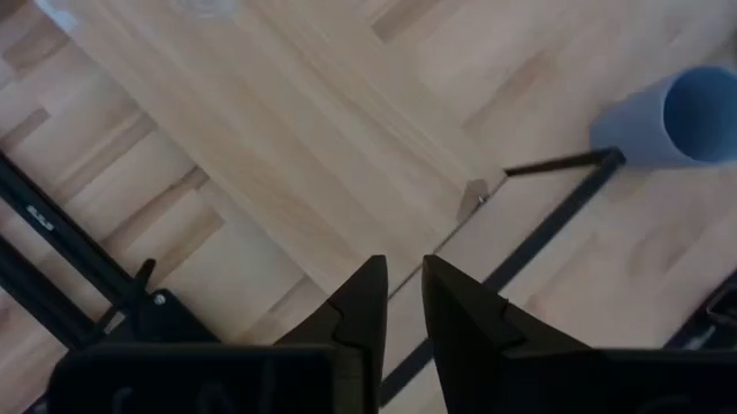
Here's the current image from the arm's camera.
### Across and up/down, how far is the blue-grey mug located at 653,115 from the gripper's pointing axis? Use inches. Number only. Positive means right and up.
(+9.2, +0.9)

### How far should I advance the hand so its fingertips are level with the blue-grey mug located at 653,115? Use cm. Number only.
23.4

